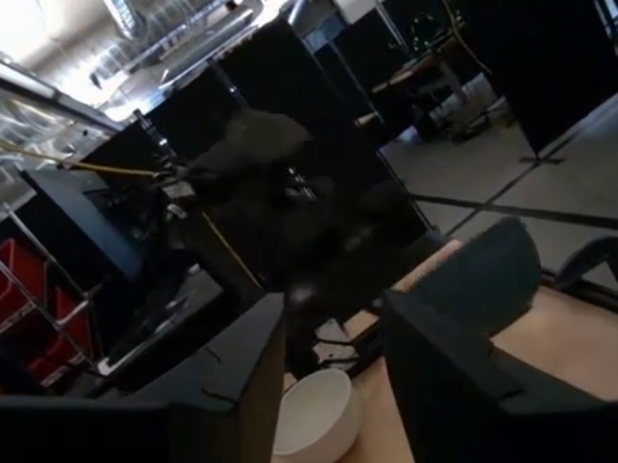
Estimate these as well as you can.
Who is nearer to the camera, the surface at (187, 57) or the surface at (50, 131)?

The surface at (50, 131) is in front.

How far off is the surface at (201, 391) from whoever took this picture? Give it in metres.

The depth is 0.06 metres.

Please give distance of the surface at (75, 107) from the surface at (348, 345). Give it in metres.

Best guess: 3.29 metres.

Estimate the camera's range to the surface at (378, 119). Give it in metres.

I'd say 4.96 metres.

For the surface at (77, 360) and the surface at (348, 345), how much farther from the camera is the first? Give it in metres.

About 1.09 metres.

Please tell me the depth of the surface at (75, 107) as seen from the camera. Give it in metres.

Approximately 3.26 metres.

